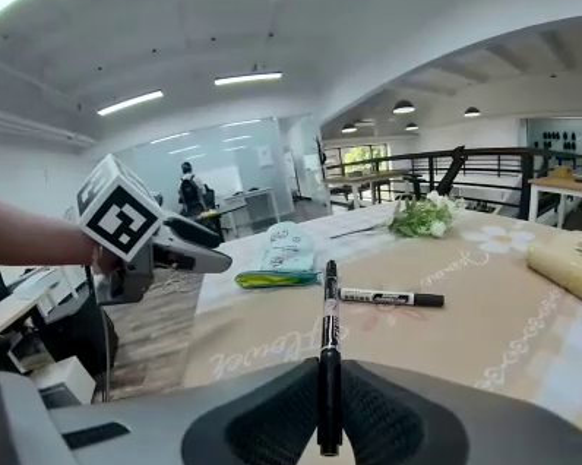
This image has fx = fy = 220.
depth reading for the surface at <186, 107>: 429 cm
the light-blue pencil pouch located at <272, 258> to the black marker located at <392, 299> dist: 24 cm
the surface at <416, 377> to the surface at <186, 107> straight line: 550 cm
extra camera distance the surface at <158, 126> compared to the light-blue pencil pouch located at <272, 258>: 383 cm
the black marker located at <392, 299> depth (from camera): 26 cm
the surface at <182, 158> distance from viewpoint: 455 cm
